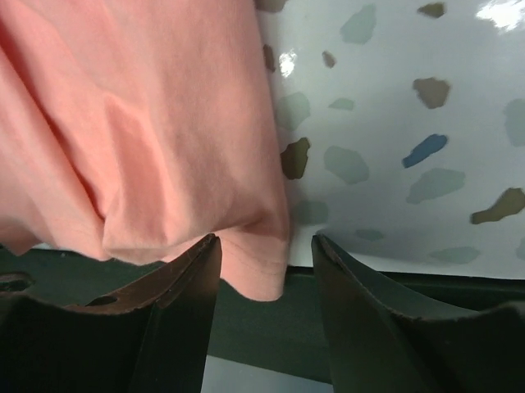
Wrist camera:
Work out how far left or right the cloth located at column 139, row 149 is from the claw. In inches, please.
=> left by 2.1 in
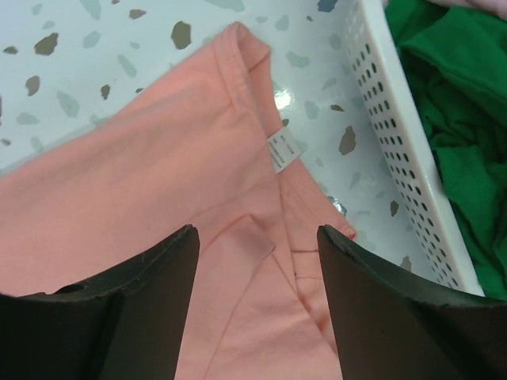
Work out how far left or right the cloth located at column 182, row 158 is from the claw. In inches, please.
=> left by 2.2 in
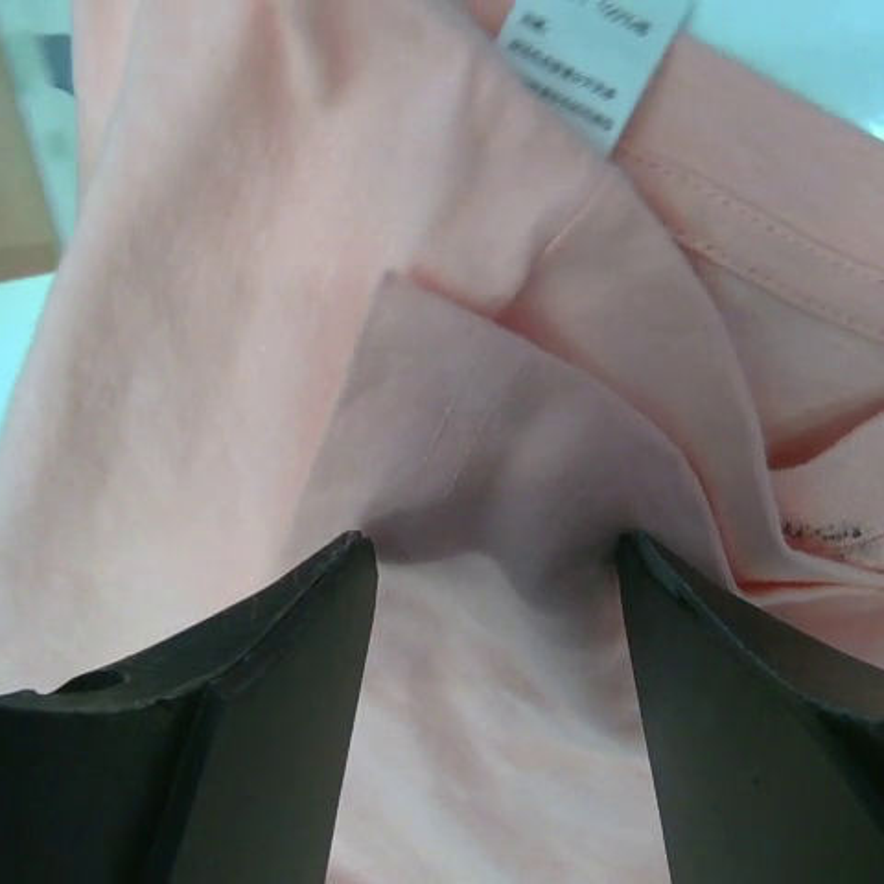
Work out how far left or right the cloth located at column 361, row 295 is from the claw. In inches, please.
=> left by 1.0 in
